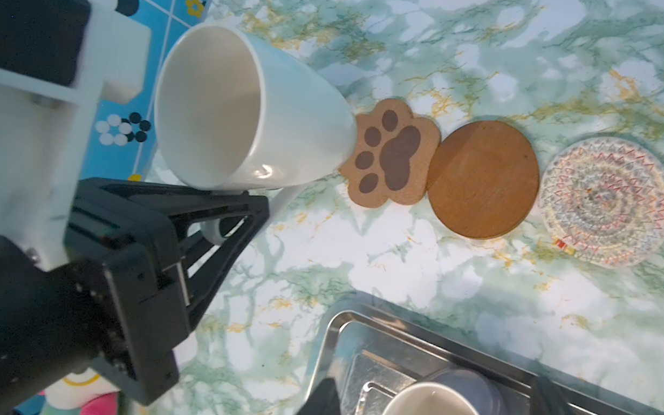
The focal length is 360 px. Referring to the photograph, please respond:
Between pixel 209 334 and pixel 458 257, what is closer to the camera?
pixel 458 257

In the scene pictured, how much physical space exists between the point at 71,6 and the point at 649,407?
38.7 cm

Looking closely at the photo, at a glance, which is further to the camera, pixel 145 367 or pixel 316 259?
pixel 316 259

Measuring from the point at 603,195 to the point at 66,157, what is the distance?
1.103 ft

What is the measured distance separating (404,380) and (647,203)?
0.844 ft

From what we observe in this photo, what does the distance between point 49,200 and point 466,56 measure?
353mm

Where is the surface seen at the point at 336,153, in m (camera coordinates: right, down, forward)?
(0.005, -0.034, 0.243)

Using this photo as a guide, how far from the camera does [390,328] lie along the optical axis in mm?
343

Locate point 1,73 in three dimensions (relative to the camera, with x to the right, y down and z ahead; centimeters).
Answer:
(-9.4, -3.8, 13.5)

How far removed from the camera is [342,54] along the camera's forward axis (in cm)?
46.2

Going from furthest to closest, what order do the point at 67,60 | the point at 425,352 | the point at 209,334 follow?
the point at 209,334 > the point at 425,352 > the point at 67,60

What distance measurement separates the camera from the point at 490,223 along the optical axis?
1.020 ft

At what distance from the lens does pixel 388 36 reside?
428mm

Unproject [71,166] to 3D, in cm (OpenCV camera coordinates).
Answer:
(-8.7, -1.4, 15.2)

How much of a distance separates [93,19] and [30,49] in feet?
0.068

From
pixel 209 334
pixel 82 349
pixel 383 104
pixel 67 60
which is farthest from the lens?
pixel 209 334

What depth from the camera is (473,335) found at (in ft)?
1.019

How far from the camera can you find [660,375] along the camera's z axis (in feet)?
0.740

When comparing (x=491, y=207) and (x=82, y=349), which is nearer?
(x=82, y=349)

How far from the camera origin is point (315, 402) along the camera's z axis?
0.280 ft

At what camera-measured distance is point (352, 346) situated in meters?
0.375

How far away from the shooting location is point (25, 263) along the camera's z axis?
15.8 cm

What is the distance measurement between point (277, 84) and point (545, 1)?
311 mm
